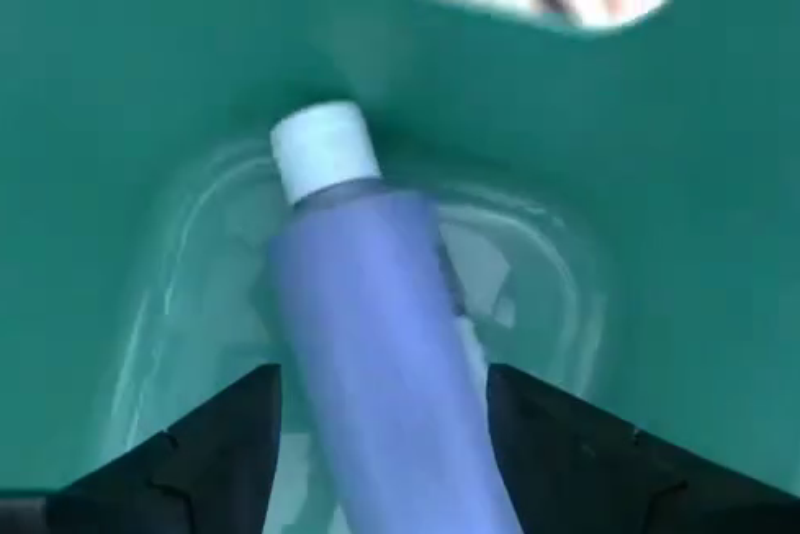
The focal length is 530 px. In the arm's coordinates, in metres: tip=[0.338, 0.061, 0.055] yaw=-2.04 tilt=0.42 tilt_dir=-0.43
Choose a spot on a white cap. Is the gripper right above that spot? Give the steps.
White cap: at (321, 138)
Where the gripper would land: (380, 382)
Offset right in the image ≈ -0.015 m
Offset up in the image ≈ 0.064 m
Image right, in the arm's axes = (cos(yaw), sin(yaw)) = (cos(-2.04), sin(-2.04)) = (-0.452, -0.892)
Image up, in the arm's axes = (-sin(yaw), cos(yaw)) = (0.892, -0.452)
Move = offset right × image right + offset up × image up = -0.015 × (-0.452, -0.892) + 0.064 × (0.892, -0.452) = (0.064, -0.016) m
Goal = tip + move = (0.338, 0.061) + (0.064, -0.016) = (0.402, 0.045) m
Distance to move = √(0.064² + (-0.016)²) = 0.066 m
Lined up (within 0.02 m)? 0.066 ≥ 0.02, so no
